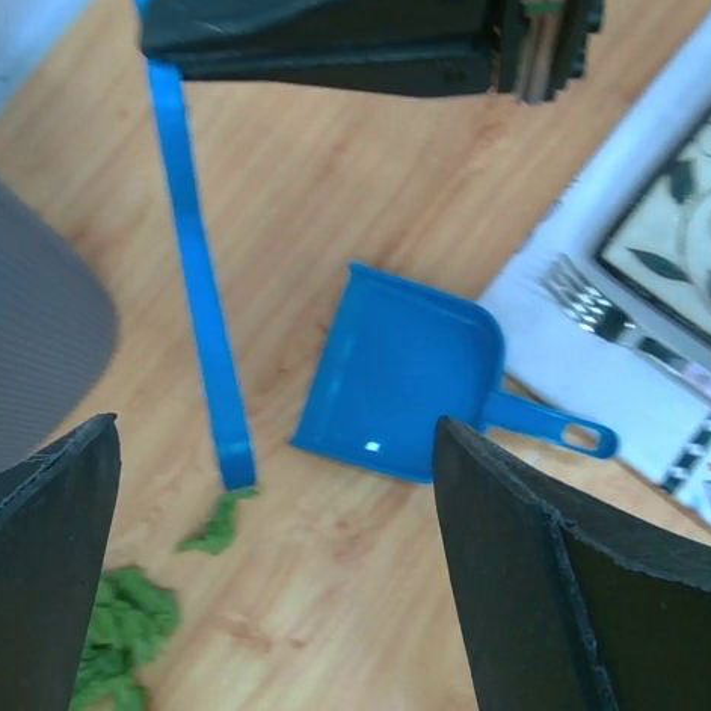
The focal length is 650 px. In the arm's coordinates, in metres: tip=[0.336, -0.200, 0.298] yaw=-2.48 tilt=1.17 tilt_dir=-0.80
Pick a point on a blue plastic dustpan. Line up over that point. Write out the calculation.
Blue plastic dustpan: at (412, 355)
Going straight down, the gripper lands at: (383, 497)
Gap right in the image ≈ 0.022 m
Gap up in the image ≈ 0.090 m
Image right, in the arm's axes = (cos(yaw), sin(yaw)) = (cos(-2.48), sin(-2.48)) = (-0.789, -0.614)
Image up, in the arm's axes = (-sin(yaw), cos(yaw)) = (0.614, -0.789)
Move = gap right · image right + gap up · image up = 0.022 · (-0.789, -0.614) + 0.090 · (0.614, -0.789) = (0.038, -0.085) m
Target = tip + move = (0.336, -0.200) + (0.038, -0.085) = (0.374, -0.285) m
Length of the move = √(0.038² + (-0.085)²) = 0.093 m
Lined up before the move (within 0.02 m)? 0.093 ≥ 0.02, so no
